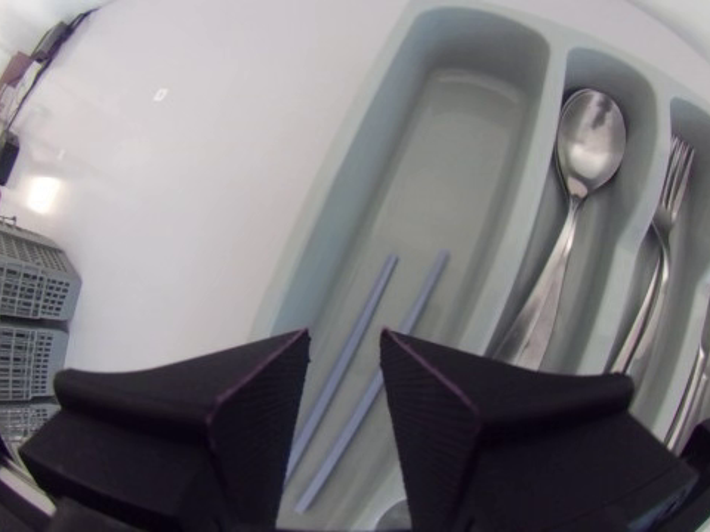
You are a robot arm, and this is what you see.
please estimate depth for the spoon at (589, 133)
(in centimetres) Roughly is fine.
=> 14 cm
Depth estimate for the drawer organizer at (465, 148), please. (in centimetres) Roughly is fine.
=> 18 cm
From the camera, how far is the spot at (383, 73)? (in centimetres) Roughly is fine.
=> 14 cm
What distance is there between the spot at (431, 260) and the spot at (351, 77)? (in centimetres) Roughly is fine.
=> 14 cm
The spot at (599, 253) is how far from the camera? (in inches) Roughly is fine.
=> 6 in
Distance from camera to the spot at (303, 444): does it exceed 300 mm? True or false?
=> False
